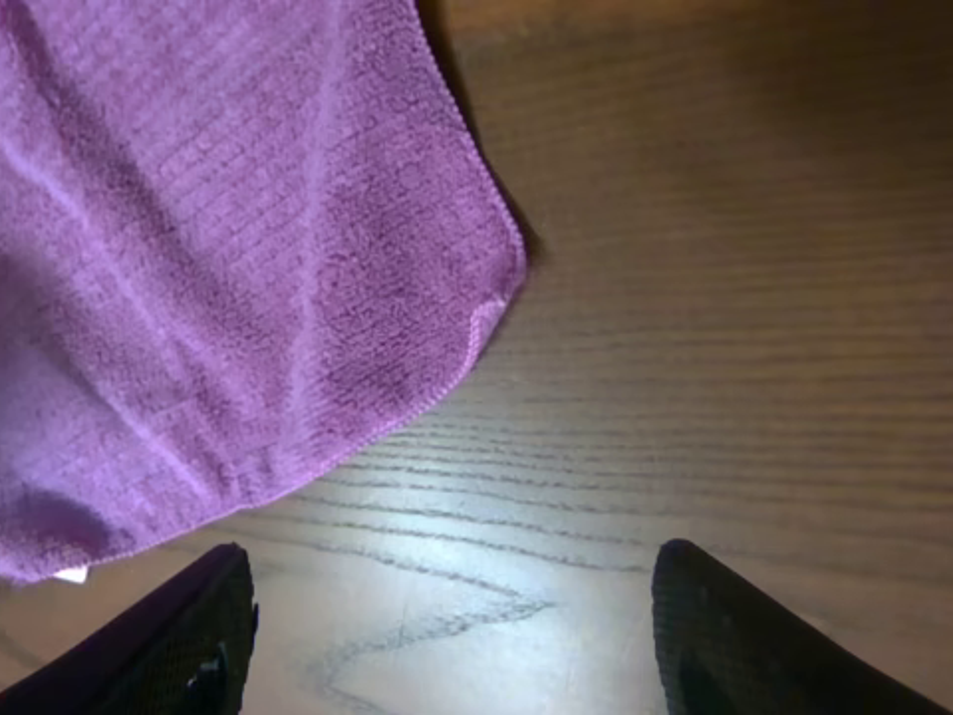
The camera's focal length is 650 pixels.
The lateral offset of the purple cloth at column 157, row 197 from the gripper fingertips is 110 millimeters to the left.
The camera is separated from the purple cloth by 242 millimeters.
In the gripper frame, the vertical correction needed to align with the purple cloth is 25 millimeters up.
